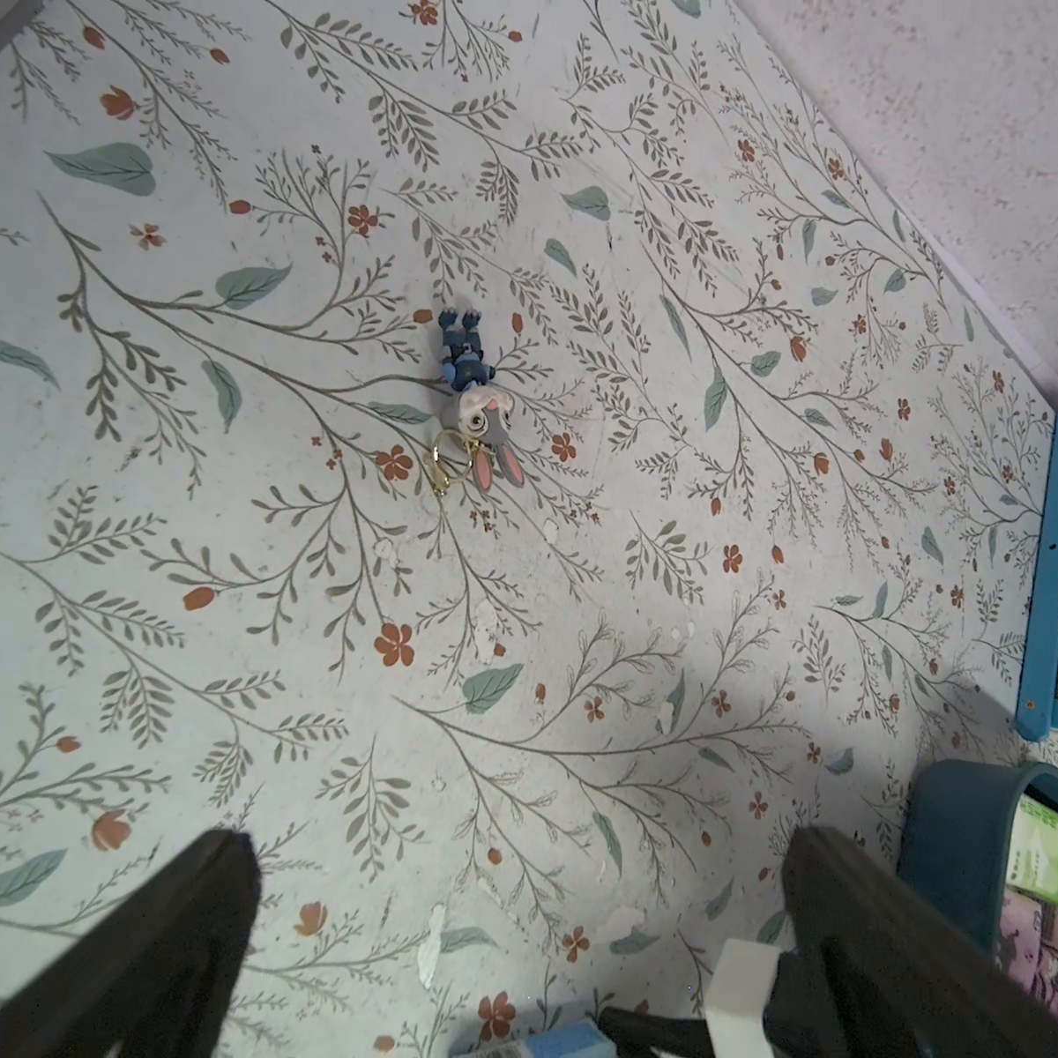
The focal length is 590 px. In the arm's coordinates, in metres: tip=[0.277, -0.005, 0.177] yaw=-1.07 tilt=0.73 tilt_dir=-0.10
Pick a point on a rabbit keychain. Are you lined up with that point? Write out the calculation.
Rabbit keychain: pixel (477, 404)
Going straight down, the gripper lands at: (353, 699)
Offset right in the image ≈ 0.047 m
Offset up in the image ≈ 0.120 m
Image right, in the arm's axes = (cos(yaw), sin(yaw)) = (cos(-1.07), sin(-1.07)) = (0.480, -0.877)
Image up, in the arm's axes = (-sin(yaw), cos(yaw)) = (0.877, 0.480)
Move = offset right · image right + offset up · image up = 0.047 · (0.480, -0.877) + 0.120 · (0.877, 0.480) = (0.128, 0.016) m
Target = tip + move = (0.277, -0.005) + (0.128, 0.016) = (0.405, 0.011) m
Distance to move = √(0.128² + 0.016²) = 0.129 m
Lined up (within 0.02 m)? 0.129 ≥ 0.02, so no
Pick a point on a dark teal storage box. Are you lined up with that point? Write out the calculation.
Dark teal storage box: pixel (949, 825)
Going straight down, the gripper lands at: (353, 699)
Offset right in the image ≈ 0.372 m
Offset up in the image ≈ -0.099 m
Image right, in the arm's axes = (cos(yaw), sin(yaw)) = (cos(-1.07), sin(-1.07)) = (0.480, -0.877)
Image up, in the arm's axes = (-sin(yaw), cos(yaw)) = (0.877, 0.480)
Move = offset right · image right + offset up · image up = 0.372 · (0.480, -0.877) + (-0.099) · (0.877, 0.480) = (0.092, -0.374) m
Target = tip + move = (0.277, -0.005) + (0.092, -0.374) = (0.369, -0.379) m
Distance to move = √(0.092² + (-0.374)²) = 0.385 m
Lined up (within 0.02 m)? 0.385 ≥ 0.02, so no
